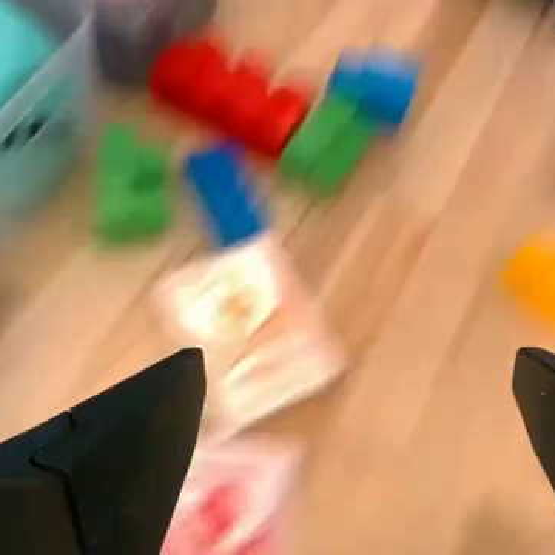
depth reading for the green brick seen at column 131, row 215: 271 millimetres
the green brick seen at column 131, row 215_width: 40 millimetres
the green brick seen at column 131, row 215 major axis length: 66 millimetres
